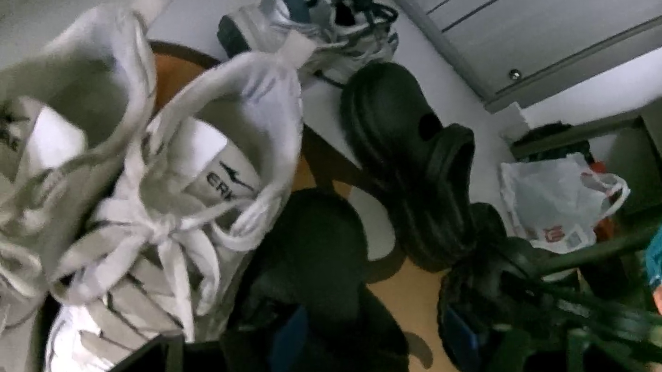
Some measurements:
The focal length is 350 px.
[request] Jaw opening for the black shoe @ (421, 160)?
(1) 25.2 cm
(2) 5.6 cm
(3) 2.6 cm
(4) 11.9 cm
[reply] (4) 11.9 cm
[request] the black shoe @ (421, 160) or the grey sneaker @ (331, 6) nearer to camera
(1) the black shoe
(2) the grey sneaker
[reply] (2) the grey sneaker
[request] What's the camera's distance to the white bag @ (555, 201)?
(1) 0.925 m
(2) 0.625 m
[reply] (2) 0.625 m
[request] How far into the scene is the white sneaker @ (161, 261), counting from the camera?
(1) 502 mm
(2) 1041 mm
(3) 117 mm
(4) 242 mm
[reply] (3) 117 mm
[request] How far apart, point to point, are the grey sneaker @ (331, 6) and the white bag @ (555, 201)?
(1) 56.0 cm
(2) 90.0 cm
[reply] (1) 56.0 cm
